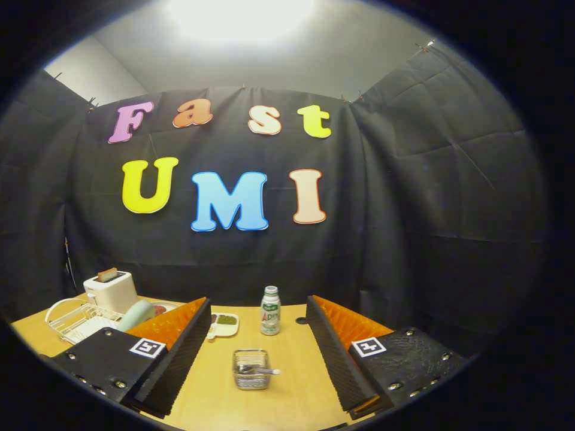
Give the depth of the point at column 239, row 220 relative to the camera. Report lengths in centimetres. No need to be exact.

88 centimetres

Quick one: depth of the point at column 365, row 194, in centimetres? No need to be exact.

99 centimetres

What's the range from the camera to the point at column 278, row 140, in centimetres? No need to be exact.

97 centimetres

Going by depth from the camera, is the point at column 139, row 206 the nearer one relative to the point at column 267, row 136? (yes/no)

yes

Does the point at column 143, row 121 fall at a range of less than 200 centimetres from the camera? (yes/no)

yes

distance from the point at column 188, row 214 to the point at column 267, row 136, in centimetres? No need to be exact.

60 centimetres

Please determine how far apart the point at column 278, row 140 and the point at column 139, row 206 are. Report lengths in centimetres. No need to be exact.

80 centimetres

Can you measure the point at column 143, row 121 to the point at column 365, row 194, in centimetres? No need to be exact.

135 centimetres

